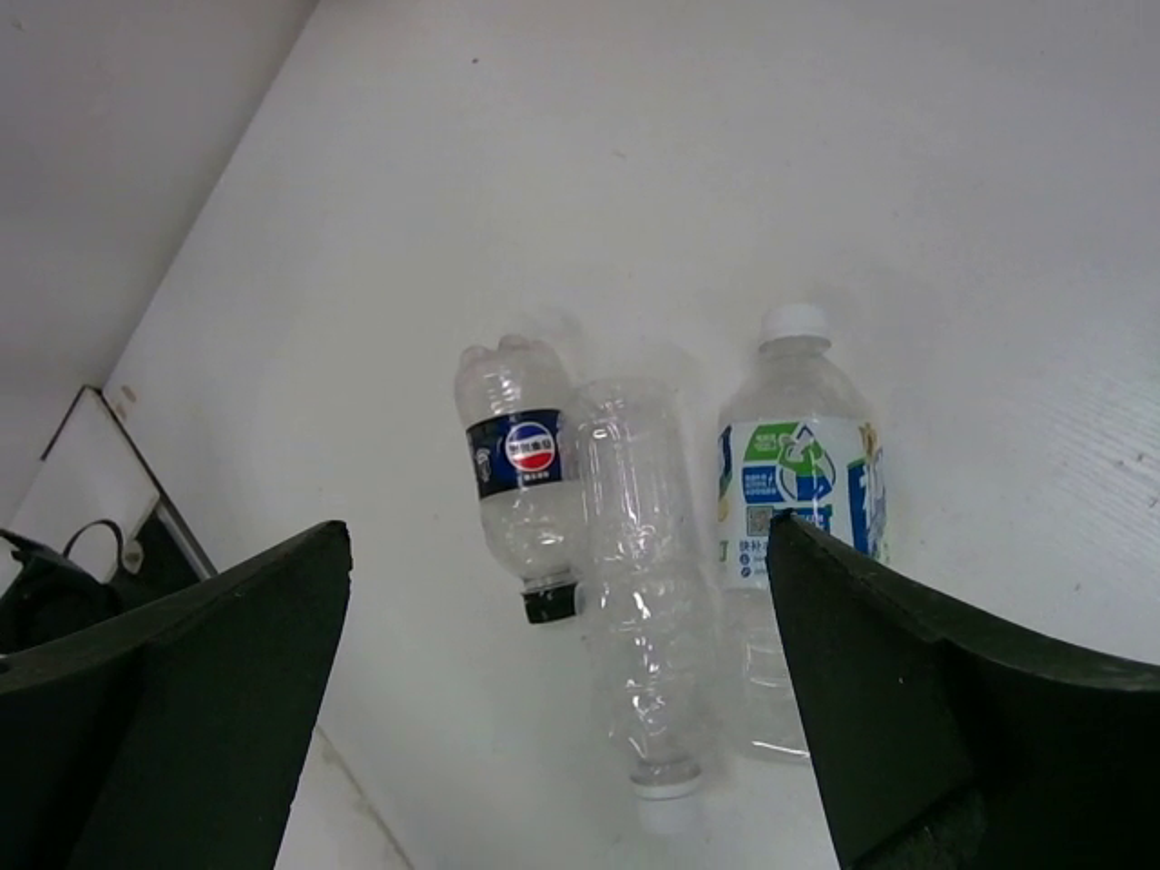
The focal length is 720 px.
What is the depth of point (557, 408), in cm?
39.7
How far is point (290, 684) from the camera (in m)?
0.118
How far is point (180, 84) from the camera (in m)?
0.623
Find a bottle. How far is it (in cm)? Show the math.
Location: (513, 388)
Opposite edges: (502, 338), (561, 619)
Apparent span = √((561 - 502)² + (619 - 338)²) = 287 px
Actual span ≈ 15.6 cm
Depth = focal length · actual span / apparent span = 720 · 15.6 / 287 = 39.1 cm
